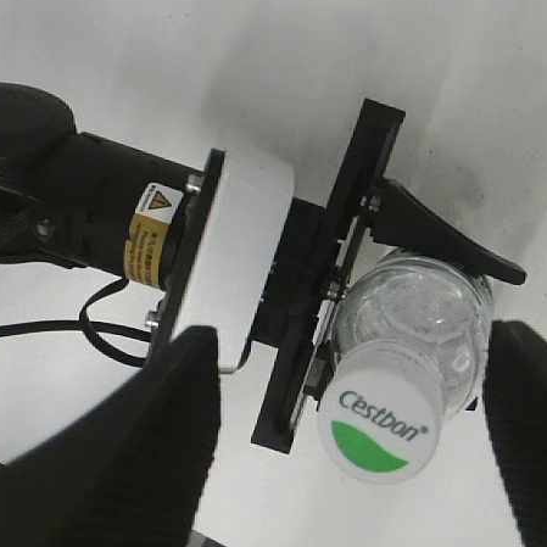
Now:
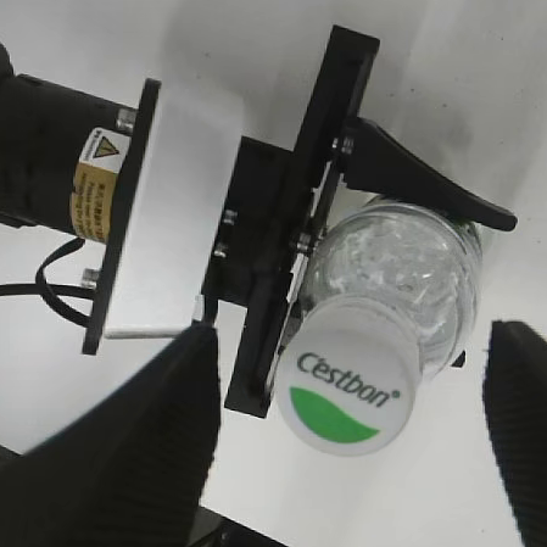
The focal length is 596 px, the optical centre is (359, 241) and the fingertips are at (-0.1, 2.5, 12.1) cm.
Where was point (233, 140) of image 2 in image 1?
[285, 202]
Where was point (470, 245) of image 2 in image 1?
[484, 296]
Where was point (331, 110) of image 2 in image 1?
[361, 171]
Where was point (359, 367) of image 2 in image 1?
[392, 405]
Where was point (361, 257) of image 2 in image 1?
[388, 306]
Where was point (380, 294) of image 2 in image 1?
[407, 339]
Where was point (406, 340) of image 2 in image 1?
[431, 382]
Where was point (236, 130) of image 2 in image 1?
[289, 194]
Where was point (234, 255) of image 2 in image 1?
[271, 300]
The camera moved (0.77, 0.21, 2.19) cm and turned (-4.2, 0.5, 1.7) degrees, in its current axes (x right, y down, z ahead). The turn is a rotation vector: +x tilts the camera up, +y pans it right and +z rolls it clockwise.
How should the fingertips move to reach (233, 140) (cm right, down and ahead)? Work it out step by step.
Same point in image 1: (285, 202)
Lens distortion: small
With the camera's turn undone = (285, 202) rotated by (4.2, -0.5, -1.7) degrees = (277, 160)
Disparity in x = 277 − 233 = 44 px
Pixels from centre = 277 − 359 = -82 px
Depth = (focal length × move right − pixels from centre × move ahead) ÷ disparity = (596 × 0.77 − (-82) × 2.19) ÷ 44 = (458.92 − (-179.58)) ÷ 44 = 638.5 ÷ 44 = 14.5 cm
Right of the camera = (x − centre x) × depth ÷ focal length = (233 − 359) × 14.5 ÷ 596 = -3.1 cm
Down from the camera = (y − centre y) × depth ÷ focal length = (140 − 241) × 14.5 ÷ 596 = -2.5 cm
Offset = (right, down, depth) − fingertips = (-3.1, -2.5, 14.5) − (-0.1, 2.5, 12.1) = (-3.0, -5.0, 2.4) cm
Is that point where the fingertips would close? no
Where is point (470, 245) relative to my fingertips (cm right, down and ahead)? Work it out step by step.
Same point in image 1: (484, 296)
Lens distortion: small
With the camera's turn undone = (484, 296) rotated by (4.2, -0.5, -1.7) degrees = (479, 248)
Disparity in x = 479 − 470 = 9 px, too small to triangulate
Depth by eye ≈ 21.2 cm
Right of the camera = (x − centre x) × depth ÷ focal length = (470 − 359) × 21.2 ÷ 596 = 3.9 cm
Down from the camera = (y − centre y) × depth ÷ focal length = (245 − 241) × 21.2 ÷ 596 = 0.1 cm
Offset = (right, down, depth) − fingertips = (3.9, 0.1, 21.2) − (-0.1, 2.5, 12.1) = (4.0, -2.4, 9.1) cm
Is that point where the fingertips would close? no
